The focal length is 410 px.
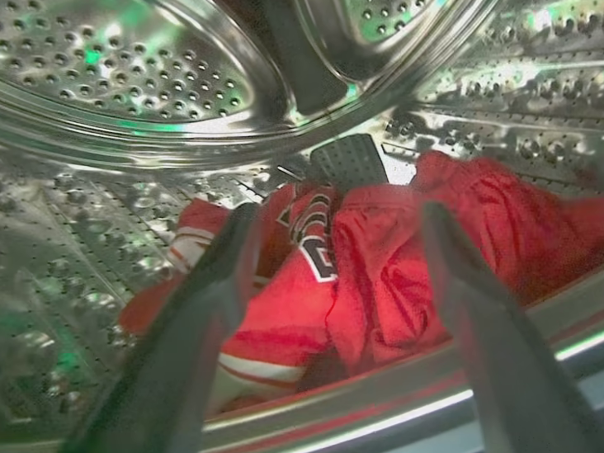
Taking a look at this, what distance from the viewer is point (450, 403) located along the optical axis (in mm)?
182

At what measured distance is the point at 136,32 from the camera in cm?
32.7

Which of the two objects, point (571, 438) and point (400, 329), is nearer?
point (571, 438)

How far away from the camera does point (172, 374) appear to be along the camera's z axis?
72 mm

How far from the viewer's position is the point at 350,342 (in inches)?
8.79

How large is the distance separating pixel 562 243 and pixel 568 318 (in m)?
0.05

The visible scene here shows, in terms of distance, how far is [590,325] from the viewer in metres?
0.15

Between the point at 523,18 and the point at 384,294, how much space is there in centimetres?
27.5

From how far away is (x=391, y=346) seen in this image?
0.22 meters

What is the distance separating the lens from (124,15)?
315mm

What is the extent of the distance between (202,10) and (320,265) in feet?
0.77

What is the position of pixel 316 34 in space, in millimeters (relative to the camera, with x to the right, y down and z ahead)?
(12, -174, 357)

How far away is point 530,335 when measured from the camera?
67mm

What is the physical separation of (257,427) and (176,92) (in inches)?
11.60

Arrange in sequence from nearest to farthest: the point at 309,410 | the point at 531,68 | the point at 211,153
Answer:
1. the point at 309,410
2. the point at 531,68
3. the point at 211,153

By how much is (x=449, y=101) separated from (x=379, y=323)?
239mm

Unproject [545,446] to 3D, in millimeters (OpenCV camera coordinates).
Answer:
(34, 31, 55)

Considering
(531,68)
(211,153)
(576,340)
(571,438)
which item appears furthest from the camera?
(211,153)

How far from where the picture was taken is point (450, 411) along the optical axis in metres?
0.18

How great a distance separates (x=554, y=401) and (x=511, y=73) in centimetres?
33.8

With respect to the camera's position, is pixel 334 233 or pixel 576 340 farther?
pixel 334 233

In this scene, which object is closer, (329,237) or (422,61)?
(329,237)

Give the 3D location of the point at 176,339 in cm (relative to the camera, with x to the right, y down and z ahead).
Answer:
(-2.2, 1.9, 7.5)
